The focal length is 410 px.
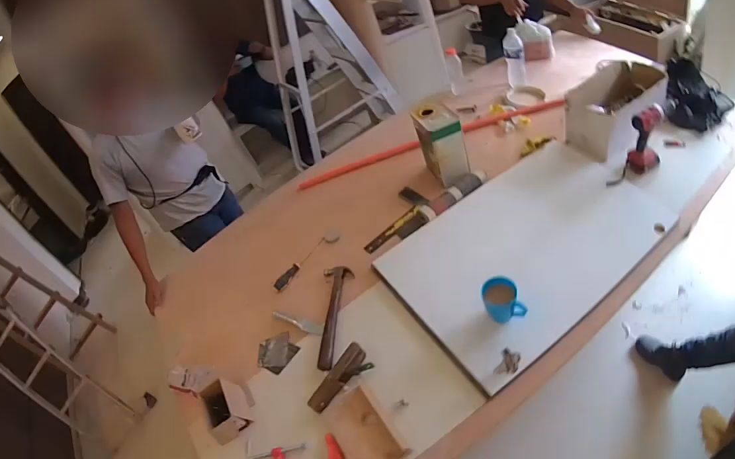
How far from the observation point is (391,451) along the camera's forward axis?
30.90 inches

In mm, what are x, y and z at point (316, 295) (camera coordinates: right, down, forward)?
(-147, 187, 1152)

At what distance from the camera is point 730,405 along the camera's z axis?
1.122 metres

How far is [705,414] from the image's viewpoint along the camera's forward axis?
1065 mm

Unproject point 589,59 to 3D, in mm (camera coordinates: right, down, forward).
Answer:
(1023, -864, 1630)

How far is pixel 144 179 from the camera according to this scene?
4.636 ft

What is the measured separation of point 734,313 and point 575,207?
1352 mm

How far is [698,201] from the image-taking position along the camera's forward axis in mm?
970

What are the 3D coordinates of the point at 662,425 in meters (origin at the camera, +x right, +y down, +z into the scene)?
(1.236, 0.772, 1.225)

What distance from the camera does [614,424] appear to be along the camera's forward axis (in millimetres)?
1335

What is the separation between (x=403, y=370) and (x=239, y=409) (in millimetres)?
446

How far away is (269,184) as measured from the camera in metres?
3.365

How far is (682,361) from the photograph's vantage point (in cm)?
119.8

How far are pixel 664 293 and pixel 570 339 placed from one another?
1183 millimetres

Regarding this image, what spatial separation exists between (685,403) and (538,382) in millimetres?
1072

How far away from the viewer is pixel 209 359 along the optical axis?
1172mm

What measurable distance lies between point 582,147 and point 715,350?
0.883m

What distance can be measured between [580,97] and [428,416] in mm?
1048
